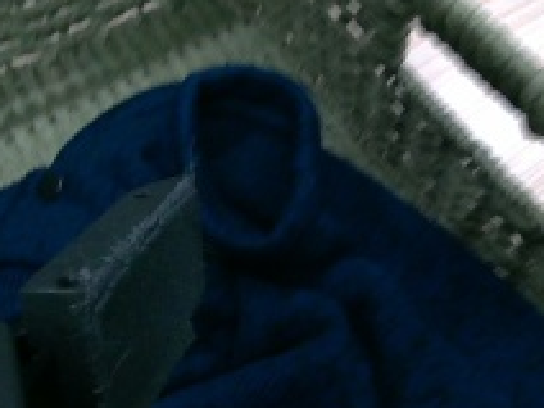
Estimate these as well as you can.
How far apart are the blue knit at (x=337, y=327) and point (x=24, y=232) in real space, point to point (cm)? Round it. roughly 12 cm
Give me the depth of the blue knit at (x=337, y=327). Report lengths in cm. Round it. About 17 cm.
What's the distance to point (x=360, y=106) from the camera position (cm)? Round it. 23 cm.
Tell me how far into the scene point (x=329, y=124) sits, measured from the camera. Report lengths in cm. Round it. Close to 26 cm.
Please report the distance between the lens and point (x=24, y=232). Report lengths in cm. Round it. The camera is 22 cm from point (x=24, y=232).
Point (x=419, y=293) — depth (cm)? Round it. I'd say 20 cm.
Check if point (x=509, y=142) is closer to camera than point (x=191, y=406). no
